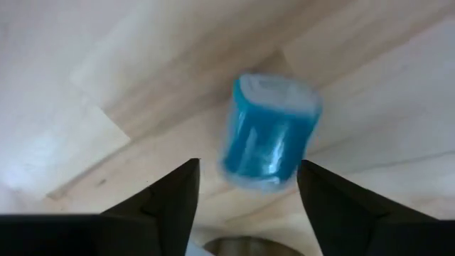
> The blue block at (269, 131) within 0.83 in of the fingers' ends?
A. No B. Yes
A. No
